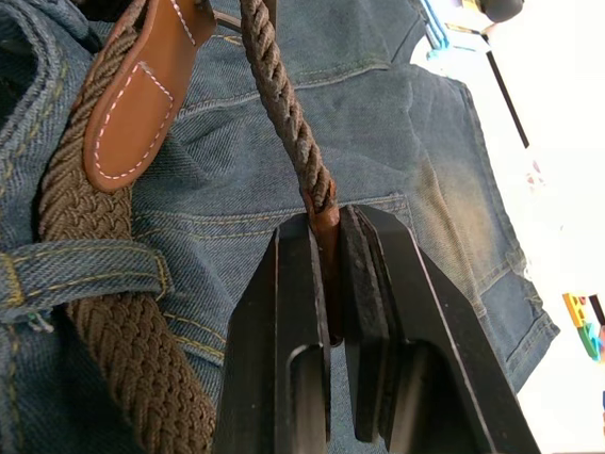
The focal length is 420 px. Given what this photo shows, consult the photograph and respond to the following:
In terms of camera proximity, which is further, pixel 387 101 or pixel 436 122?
pixel 436 122

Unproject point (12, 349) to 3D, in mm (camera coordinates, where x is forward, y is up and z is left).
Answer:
(77, -23, 54)

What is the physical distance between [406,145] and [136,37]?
0.217 m

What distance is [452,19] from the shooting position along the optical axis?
475mm

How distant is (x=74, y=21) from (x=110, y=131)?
25 millimetres

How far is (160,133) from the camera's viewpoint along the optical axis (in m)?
0.108

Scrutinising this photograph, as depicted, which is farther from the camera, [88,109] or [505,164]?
[505,164]

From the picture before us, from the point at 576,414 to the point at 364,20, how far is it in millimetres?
429

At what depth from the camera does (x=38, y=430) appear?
81mm

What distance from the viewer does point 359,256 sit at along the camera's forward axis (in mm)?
74

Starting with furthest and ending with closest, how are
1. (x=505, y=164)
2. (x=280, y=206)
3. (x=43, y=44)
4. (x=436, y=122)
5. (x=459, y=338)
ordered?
(x=505, y=164) > (x=436, y=122) > (x=280, y=206) > (x=43, y=44) > (x=459, y=338)

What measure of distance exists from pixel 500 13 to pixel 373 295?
0.561m

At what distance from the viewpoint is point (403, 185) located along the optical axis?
27.4cm

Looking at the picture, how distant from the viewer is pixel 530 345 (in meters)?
0.372

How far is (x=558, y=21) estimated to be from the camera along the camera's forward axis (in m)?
0.549

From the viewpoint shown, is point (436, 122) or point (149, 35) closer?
point (149, 35)

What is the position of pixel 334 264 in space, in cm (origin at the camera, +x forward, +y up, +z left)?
(8.2, -0.7, -0.6)

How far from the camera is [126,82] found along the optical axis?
93mm

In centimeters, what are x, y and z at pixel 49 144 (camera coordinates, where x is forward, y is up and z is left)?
(8.4, 1.7, 5.1)

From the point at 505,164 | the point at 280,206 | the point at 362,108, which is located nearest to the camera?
the point at 280,206

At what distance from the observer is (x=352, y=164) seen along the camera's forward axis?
239mm

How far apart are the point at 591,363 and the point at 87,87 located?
0.617 metres

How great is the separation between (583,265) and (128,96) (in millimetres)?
518
